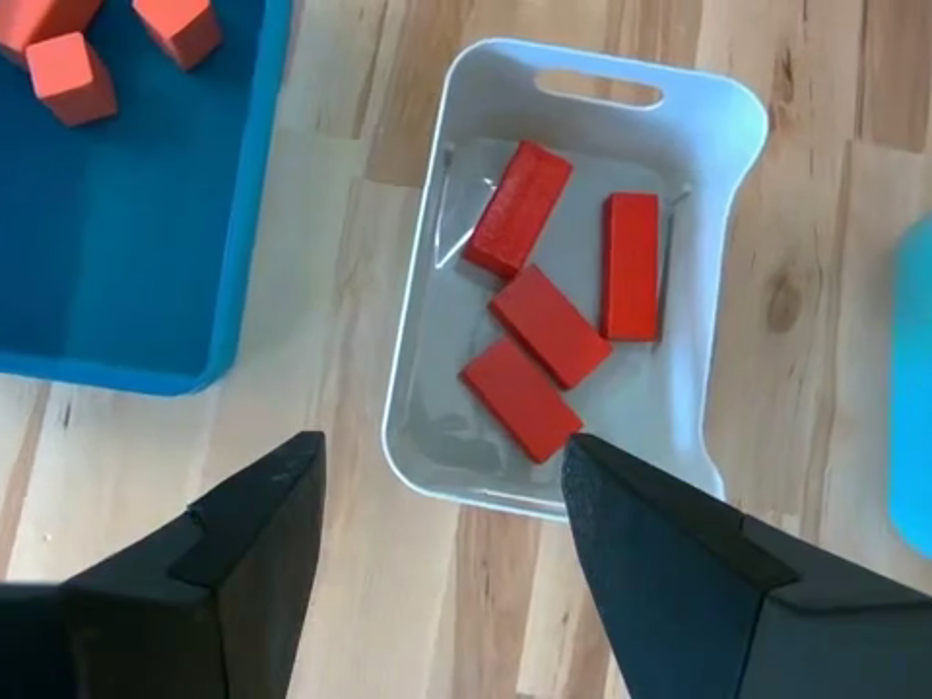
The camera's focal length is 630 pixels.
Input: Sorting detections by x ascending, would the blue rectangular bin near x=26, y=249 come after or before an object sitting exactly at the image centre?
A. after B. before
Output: B. before
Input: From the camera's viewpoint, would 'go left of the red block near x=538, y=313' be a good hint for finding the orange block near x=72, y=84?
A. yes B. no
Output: A. yes
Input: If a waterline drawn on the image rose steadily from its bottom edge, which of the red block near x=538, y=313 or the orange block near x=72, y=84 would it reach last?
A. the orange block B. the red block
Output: A. the orange block
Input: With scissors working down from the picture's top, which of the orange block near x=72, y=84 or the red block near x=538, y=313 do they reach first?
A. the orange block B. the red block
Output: A. the orange block
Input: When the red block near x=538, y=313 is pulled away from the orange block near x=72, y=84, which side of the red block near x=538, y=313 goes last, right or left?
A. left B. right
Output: A. left
